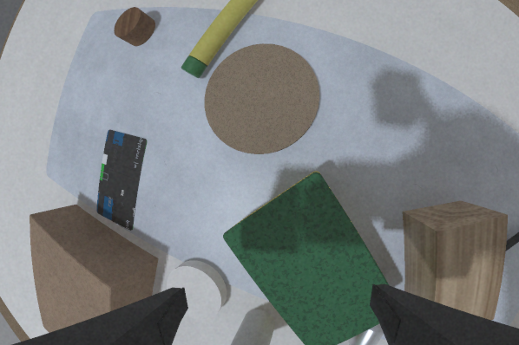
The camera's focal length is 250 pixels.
How far is the block located at (456, 256) from my fingertips? A rough figure will do. -> Approx. 10 cm.
Sideways distance, fingertips to the plug? A rough figure will do. -> 7 cm to the right.
Relative to my fingertips, how far to the side is the card? A rough figure will do. -> 14 cm to the left.
To point the jaws dead-on at the coaster located at (261, 99), how much should they move horizontally and vertically in the gripper frame? A rough figure will do. -> 1 cm to the left; 10 cm up.
